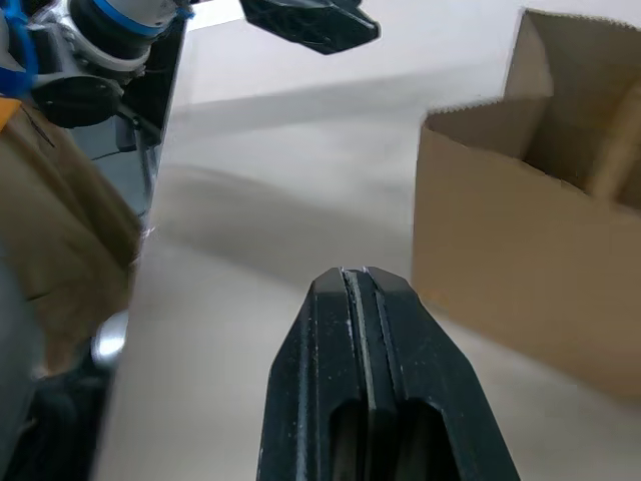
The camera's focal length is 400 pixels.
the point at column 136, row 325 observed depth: 0.261 m
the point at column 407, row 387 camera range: 0.057 m
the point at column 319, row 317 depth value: 0.068 m
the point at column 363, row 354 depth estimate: 0.062 m
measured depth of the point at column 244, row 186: 0.318 m
